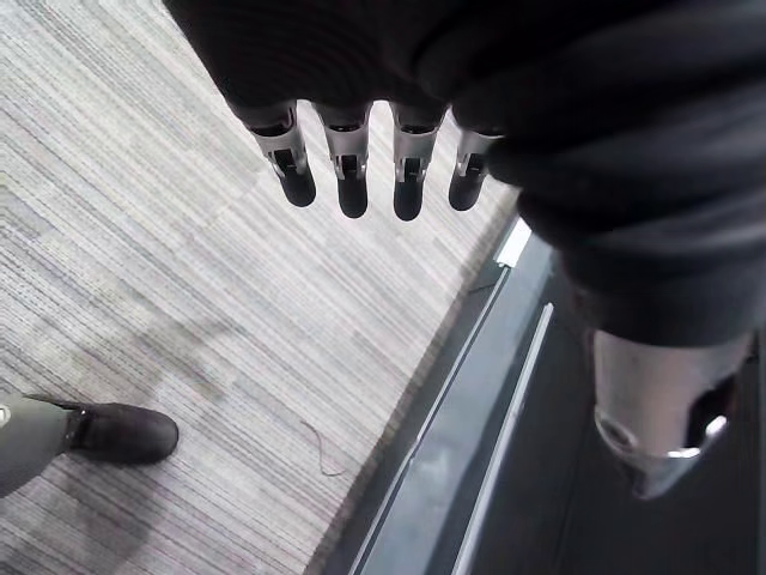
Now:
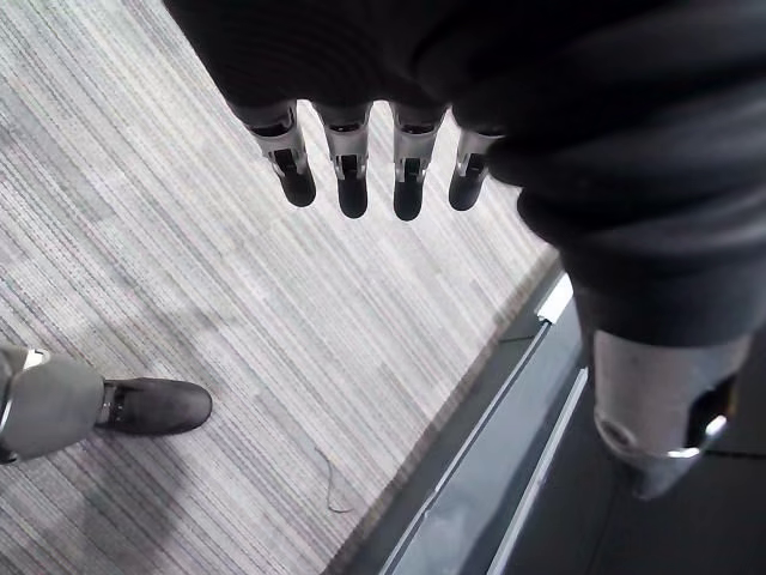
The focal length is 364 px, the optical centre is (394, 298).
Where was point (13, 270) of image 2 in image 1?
out of view
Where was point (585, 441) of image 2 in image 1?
[557, 370]
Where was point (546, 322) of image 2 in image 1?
[506, 267]
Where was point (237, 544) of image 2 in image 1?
[240, 520]
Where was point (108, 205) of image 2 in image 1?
[44, 219]
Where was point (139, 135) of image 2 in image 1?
[62, 142]
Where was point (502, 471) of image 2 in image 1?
[479, 411]
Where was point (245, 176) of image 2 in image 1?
[182, 167]
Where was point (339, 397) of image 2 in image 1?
[316, 370]
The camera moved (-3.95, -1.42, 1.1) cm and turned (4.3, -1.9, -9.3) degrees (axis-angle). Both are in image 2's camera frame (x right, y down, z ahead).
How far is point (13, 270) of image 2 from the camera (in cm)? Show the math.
In image 1: out of view, so can't triangulate
Depth by eye: about 41.1 cm
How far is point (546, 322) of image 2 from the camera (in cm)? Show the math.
In image 1: (506, 267)
Lens distortion: small
Corrected for the turn = (506, 267) rotated by (-4.3, 1.9, 9.3) degrees = (520, 314)
Shift in x = 520 - 546 = -26 px
Pixels from centre = 520 - 394 = 126 px
Depth = (focal length * move right - pixels from centre * move ahead) / shift = (364 * (-3.95) - 126 * 1.1) / (-26) = (-1437.8 - 138.6) / (-26) = -1576.4 / (-26) = 60.6 cm
